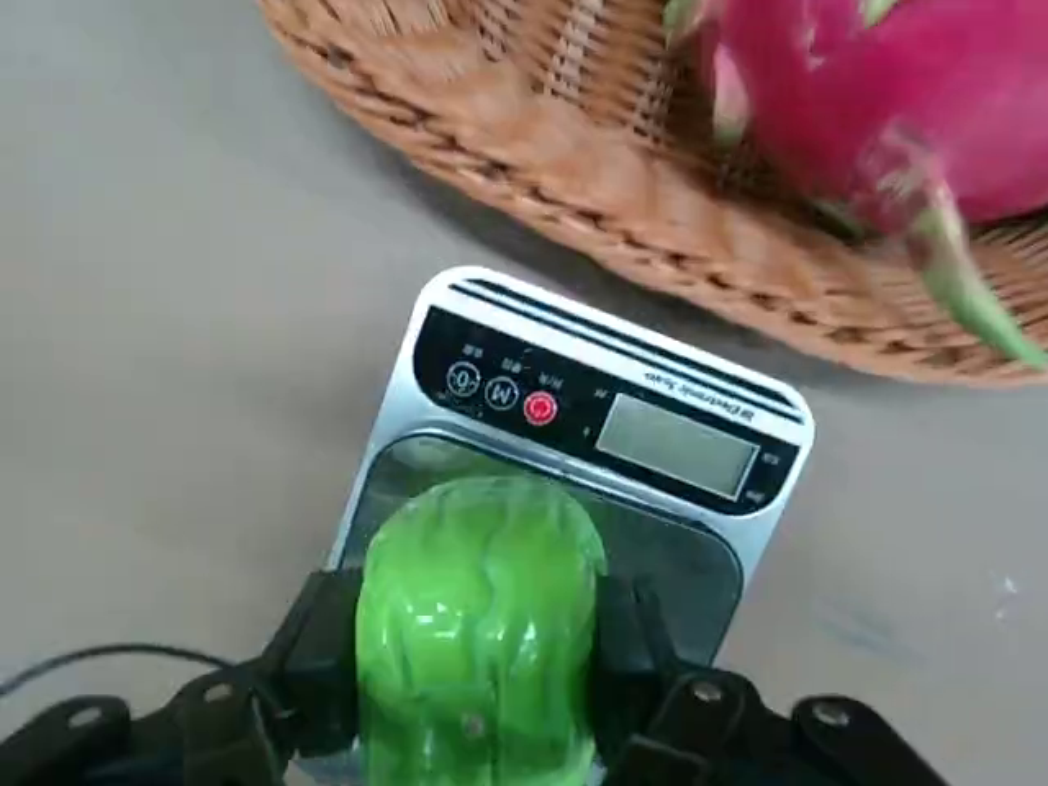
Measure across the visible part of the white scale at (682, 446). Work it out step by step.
Physical size ≈ 14.7 cm
Edge pixels: (379, 408), (769, 540)
Size in the image = √((769 - 379)² + (540 - 408)²) = 412 px
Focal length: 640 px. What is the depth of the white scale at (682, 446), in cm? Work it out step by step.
Distance = focal length × physical size / size in the image = 640 × 14.7 / 412 = 22.8 cm
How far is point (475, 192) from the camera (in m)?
0.17
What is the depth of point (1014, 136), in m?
0.13
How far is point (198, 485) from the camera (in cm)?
25.0
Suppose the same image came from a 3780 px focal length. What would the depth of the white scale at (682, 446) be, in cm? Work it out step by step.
Distance = focal length × physical size / size in the image = 3780 × 14.7 / 412 = 134.9 cm
